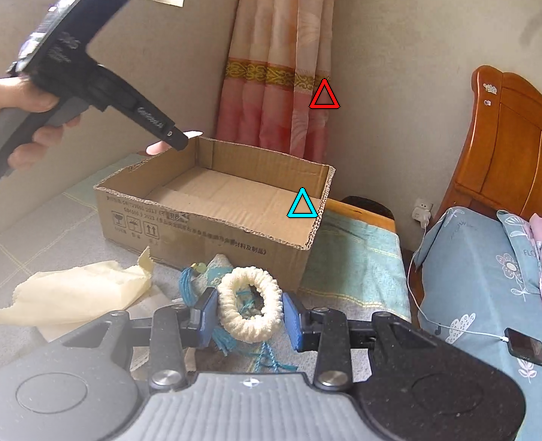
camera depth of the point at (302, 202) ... 0.454 m
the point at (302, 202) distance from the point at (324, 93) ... 0.641 m
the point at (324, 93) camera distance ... 0.917 m
